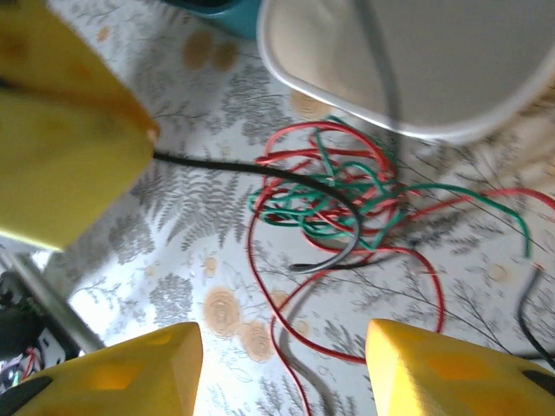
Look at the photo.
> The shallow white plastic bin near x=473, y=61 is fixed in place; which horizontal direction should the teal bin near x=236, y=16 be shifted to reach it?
right
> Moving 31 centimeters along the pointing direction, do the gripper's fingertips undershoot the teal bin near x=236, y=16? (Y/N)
N
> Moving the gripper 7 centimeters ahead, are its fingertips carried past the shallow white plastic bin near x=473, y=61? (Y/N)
N
